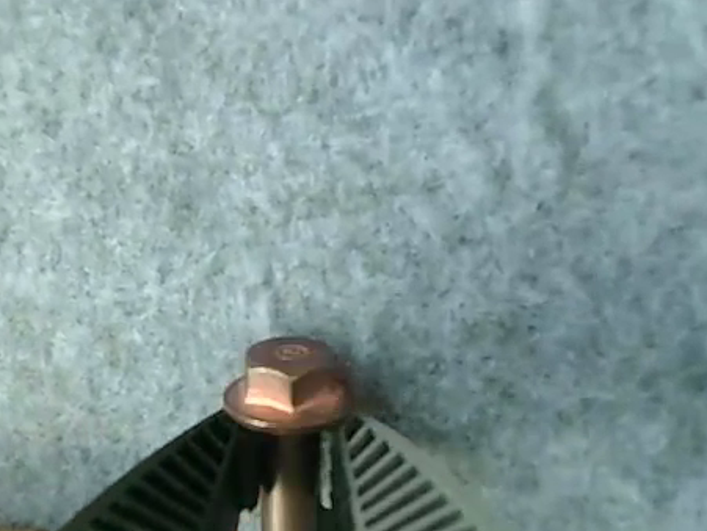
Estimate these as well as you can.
**depth of the copper bolt at <286, 386>**
10.5 centimetres

**Has the spot at pixel <235, 353> got more than 8 centimetres of space between it and the camera?**
yep

**Does the spot at pixel <273, 27> lie beyond 19 centimetres of the camera?**
nope

**distance from camera to the spot at pixel <96, 196>?**
11.8 centimetres

**Guess how far the spot at pixel <65, 218> is from the lens.**
12.0 centimetres

**I'd like the distance from the camera to the spot at pixel <400, 368>.**
11.8 centimetres

